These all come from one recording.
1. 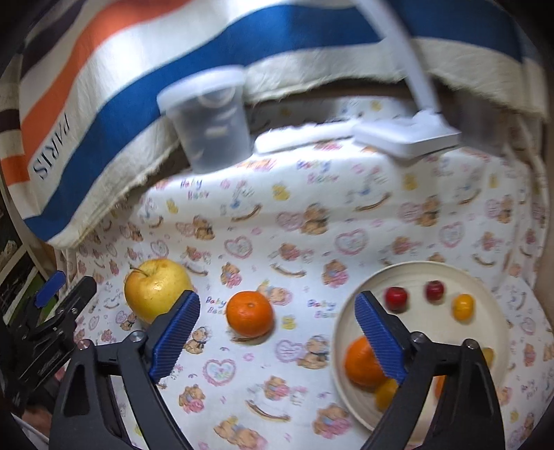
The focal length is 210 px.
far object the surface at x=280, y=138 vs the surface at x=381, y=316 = The surface at x=280, y=138
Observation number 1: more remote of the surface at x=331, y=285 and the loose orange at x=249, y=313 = The surface at x=331, y=285
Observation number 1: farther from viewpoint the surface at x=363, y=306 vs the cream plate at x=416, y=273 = The cream plate at x=416, y=273
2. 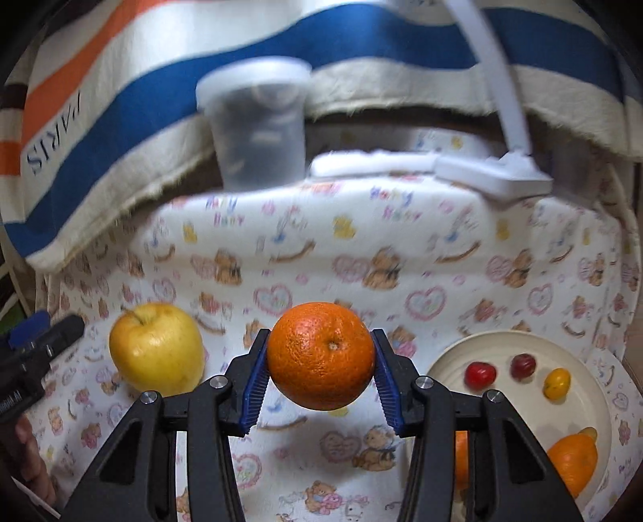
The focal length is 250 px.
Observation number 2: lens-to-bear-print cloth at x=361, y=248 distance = 7.2in
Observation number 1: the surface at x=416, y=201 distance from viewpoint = 7.4in
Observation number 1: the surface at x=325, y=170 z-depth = 7.5in
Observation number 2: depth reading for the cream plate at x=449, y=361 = 7.0in
